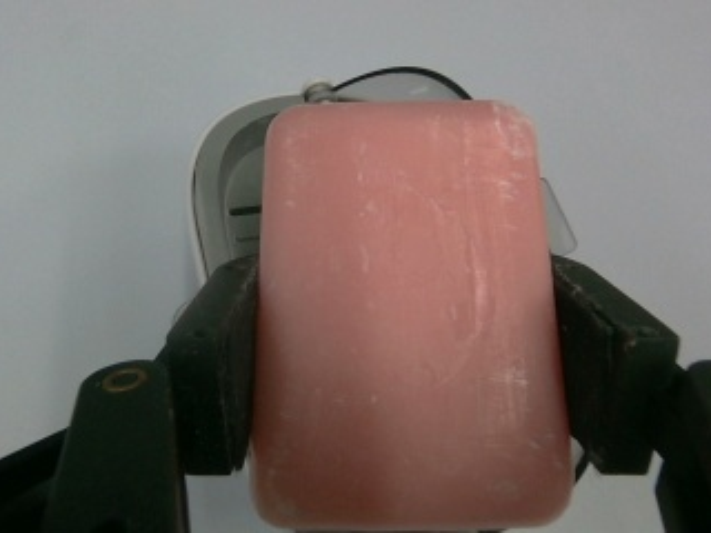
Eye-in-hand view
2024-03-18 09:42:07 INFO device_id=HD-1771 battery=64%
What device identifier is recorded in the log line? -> The recorded device identifier is HD-1771.
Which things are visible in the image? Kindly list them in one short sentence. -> The image shows a pink soap-like bar, dark gripper fingers, a partly hidden pale object with a curved rim, and a plain light surface.
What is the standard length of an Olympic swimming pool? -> 50 metres
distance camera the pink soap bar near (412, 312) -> Around 3.2in.
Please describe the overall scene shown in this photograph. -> A dark two-fingered gripper holds a smooth pink block with rounded corners, which resembles a bar of soap. Behind it, a pale object with a curved rim lies on a plain, light-coloured surface, partly hidden from view. A thin dark curved line is also visible near the top of the block.
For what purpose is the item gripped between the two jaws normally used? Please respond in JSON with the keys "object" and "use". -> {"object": "pink bar that resembles soap", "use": "washing the hands and body"}
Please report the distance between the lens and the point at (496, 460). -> Looks like 3.0in.
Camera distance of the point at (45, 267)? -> The point at (45, 267) sits about 6.6in away.
